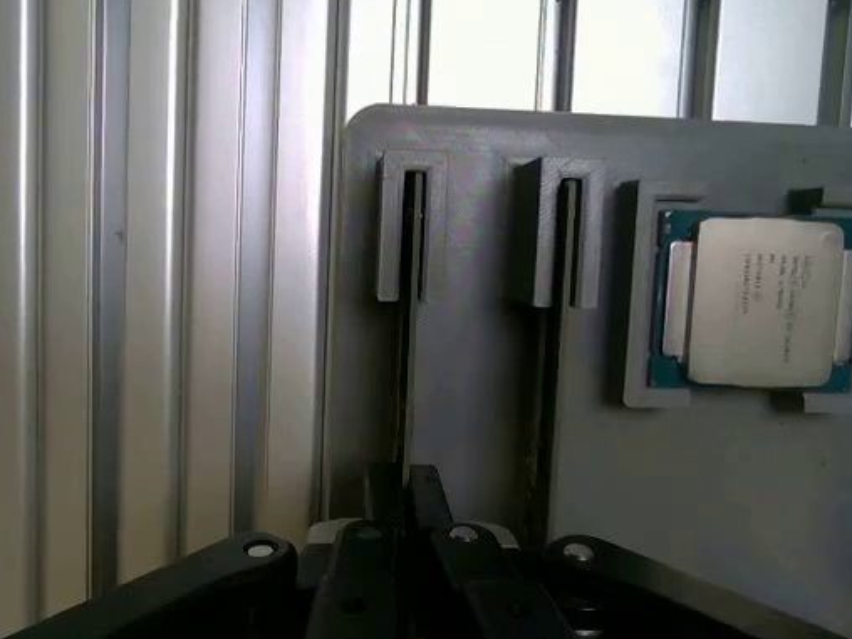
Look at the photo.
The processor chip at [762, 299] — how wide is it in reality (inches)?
Approx. 1.5 inches.
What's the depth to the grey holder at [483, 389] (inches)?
Approx. 6.9 inches.
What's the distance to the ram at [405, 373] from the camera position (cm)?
Approx. 16.7 centimetres.
